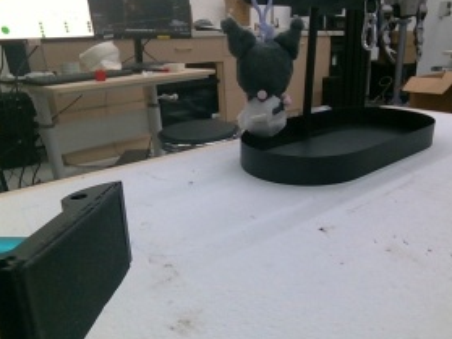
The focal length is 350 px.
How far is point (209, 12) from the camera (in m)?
3.12
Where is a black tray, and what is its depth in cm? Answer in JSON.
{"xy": [328, 138], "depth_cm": 48.9}
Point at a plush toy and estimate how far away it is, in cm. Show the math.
Location: (266, 55)
Edge pixels: (262, 39), (262, 135)
Size in pixels = 135 - 39 = 96 px
Real size: about 10.4 cm
Distance = focal length * real size / size in pixels = 350 * 10.4 / 96 = 37.9 cm
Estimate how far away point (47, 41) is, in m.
1.48
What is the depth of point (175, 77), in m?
1.52
